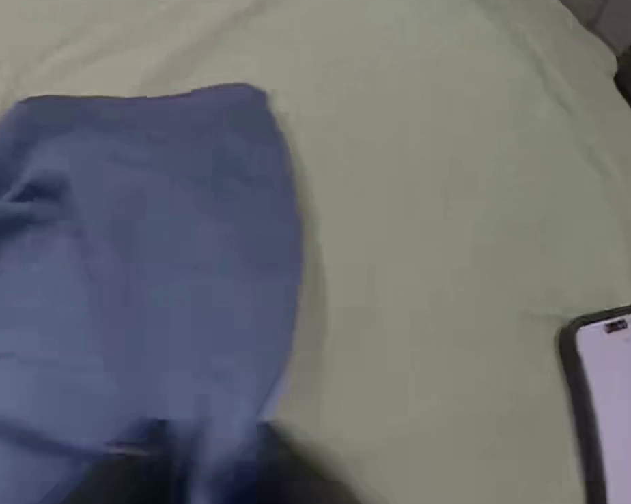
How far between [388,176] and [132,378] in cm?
14.0

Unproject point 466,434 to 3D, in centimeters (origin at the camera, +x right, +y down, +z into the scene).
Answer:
(5.6, 6.2, 12.3)

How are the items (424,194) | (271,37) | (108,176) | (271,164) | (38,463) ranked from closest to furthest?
(38,463)
(108,176)
(271,164)
(424,194)
(271,37)

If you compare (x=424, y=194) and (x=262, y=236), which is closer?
(x=262, y=236)

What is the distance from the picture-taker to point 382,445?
0.378ft

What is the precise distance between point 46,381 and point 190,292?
49 mm

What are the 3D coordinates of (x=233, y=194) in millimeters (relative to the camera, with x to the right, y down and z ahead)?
(-27, -20, 129)

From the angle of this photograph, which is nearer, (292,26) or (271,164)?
(271,164)

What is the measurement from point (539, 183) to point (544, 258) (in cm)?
5.6

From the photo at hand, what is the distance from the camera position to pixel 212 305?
4.22 inches

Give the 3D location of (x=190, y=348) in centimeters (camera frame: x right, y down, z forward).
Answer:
(-3.3, 2.6, 9.9)

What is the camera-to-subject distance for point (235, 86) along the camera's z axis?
0.19m

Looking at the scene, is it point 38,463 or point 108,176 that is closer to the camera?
point 38,463

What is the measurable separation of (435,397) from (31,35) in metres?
0.34

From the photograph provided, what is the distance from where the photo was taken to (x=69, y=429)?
0.08m

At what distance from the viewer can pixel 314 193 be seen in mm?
163

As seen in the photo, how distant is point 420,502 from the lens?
10.8 cm

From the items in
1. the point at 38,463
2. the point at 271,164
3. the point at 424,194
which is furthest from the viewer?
the point at 424,194

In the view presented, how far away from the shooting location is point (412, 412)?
0.404ft

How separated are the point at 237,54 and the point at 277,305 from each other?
171 mm

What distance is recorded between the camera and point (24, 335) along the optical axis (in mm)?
87

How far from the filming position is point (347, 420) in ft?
0.38

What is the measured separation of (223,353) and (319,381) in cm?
3.6
